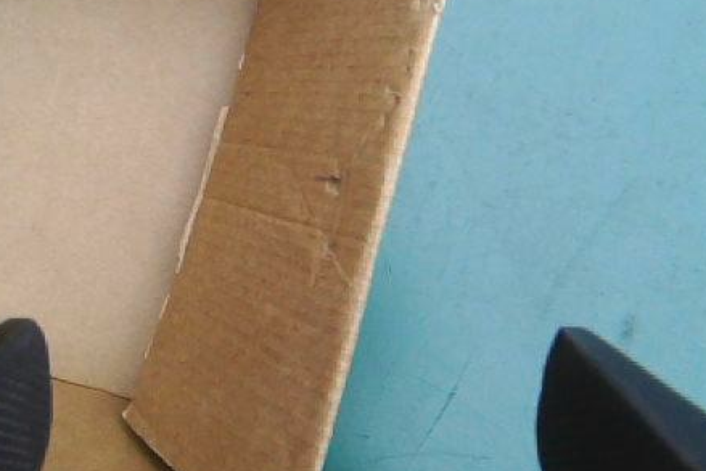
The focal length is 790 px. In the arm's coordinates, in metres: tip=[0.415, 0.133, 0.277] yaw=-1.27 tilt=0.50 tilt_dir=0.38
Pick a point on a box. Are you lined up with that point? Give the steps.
Box: pixel (116, 55)
Spot straight below the gripper: (308, 319)
Offset right in the picture ≈ -0.078 m
Offset up in the picture ≈ 0.103 m
Picture right, in the arm's axes = (cos(yaw), sin(yaw)) = (cos(-1.27), sin(-1.27)) = (0.296, -0.955)
Picture up, in the arm's axes = (-sin(yaw), cos(yaw)) = (0.955, 0.296)
Move = offset right * picture right + offset up * picture up = -0.078 * (0.296, -0.955) + 0.103 * (0.955, 0.296) = (0.075, 0.105) m
Goal = tip + move = (0.415, 0.133) + (0.075, 0.105) = (0.490, 0.238) m
Distance to move = sqrt(0.075^2 + 0.105^2) = 0.129 m
Lined up (within 0.02 m)? 0.129 >= 0.02, so no
